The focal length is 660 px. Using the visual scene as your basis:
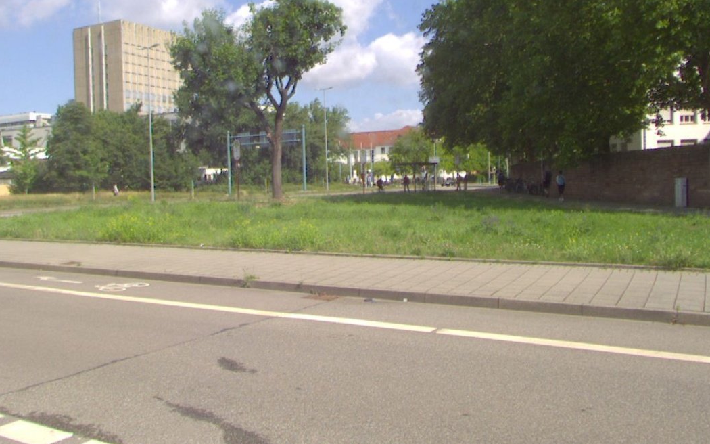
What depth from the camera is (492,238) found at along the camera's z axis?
1499 cm

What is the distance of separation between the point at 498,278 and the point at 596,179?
2758 centimetres

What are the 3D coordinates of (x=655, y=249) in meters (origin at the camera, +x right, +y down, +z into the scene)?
(5.11, 0.43, 12.02)

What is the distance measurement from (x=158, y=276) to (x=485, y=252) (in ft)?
19.7

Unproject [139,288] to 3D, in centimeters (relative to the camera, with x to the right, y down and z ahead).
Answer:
(-350, 104, 1052)

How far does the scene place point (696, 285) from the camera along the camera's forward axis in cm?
952

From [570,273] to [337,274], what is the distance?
3.61 m

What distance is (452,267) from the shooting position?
1151 cm

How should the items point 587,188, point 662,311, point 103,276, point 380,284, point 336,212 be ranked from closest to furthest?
point 662,311, point 380,284, point 103,276, point 336,212, point 587,188

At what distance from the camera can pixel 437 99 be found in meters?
54.5

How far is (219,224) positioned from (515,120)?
72.2 feet

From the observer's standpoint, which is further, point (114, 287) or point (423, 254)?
point (423, 254)

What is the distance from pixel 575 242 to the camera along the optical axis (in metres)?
13.4

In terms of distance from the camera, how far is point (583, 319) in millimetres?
8249

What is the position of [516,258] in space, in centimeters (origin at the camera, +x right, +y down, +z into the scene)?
(274, 60, 1185)

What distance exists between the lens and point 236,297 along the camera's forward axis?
31.7ft

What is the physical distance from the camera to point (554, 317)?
8.40 meters

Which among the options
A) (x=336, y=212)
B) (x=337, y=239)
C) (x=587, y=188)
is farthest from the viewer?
(x=587, y=188)

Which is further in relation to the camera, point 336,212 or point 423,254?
point 336,212

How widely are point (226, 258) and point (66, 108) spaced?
69.0 metres

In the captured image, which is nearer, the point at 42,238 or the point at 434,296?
the point at 434,296

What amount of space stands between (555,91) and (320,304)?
22.4 metres

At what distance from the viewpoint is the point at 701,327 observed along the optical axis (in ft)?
25.6
